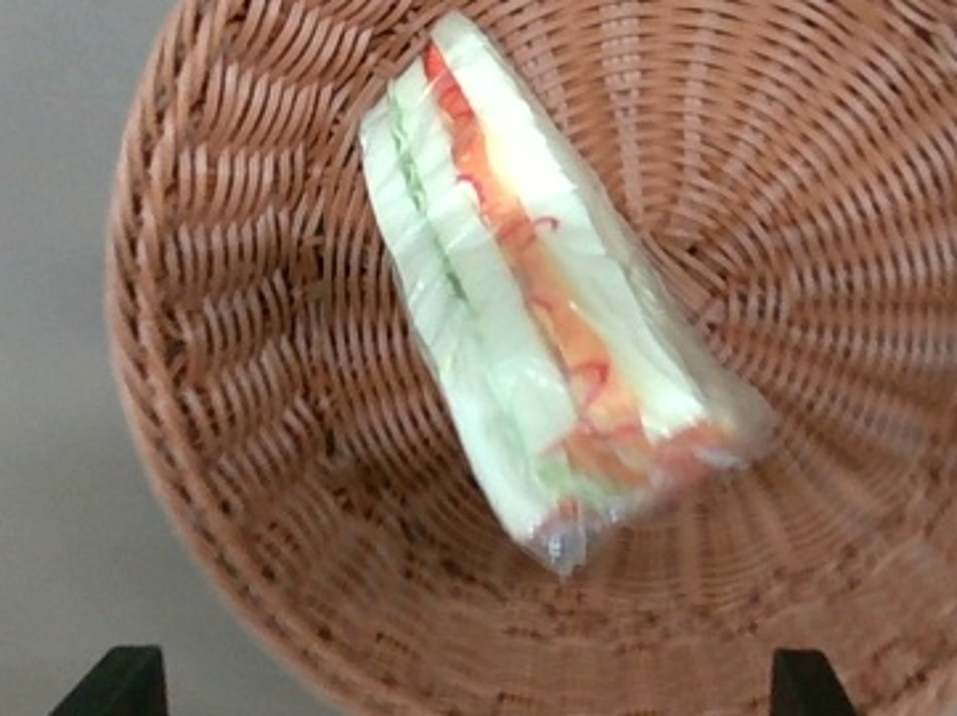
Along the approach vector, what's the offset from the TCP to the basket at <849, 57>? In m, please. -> 0.154 metres.
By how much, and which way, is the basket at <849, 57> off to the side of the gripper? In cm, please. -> Right 9.9 centimetres.
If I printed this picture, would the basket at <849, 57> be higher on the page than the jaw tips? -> Yes.
